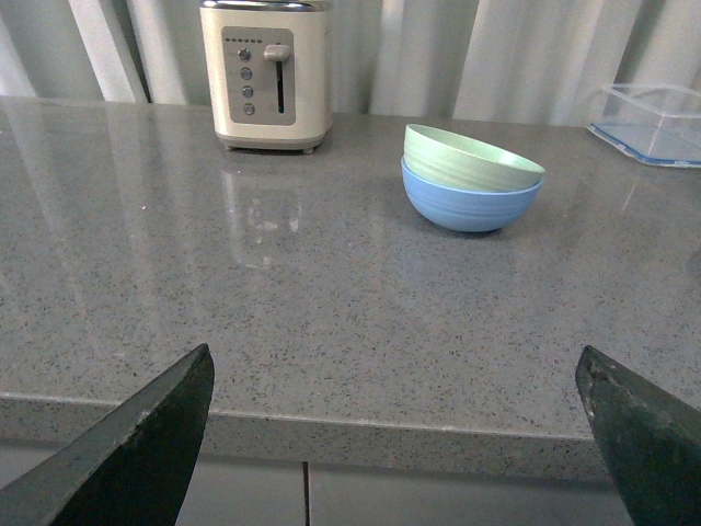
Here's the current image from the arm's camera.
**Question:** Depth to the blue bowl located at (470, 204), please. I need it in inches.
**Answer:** 14.8 inches

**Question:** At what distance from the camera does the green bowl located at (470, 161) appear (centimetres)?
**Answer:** 36.7 centimetres

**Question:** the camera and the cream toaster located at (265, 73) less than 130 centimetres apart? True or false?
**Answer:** True

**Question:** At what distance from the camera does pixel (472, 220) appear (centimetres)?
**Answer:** 39.2 centimetres

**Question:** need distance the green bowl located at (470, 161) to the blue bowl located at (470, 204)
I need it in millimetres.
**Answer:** 36 millimetres

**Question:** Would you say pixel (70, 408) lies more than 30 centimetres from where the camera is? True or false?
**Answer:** False

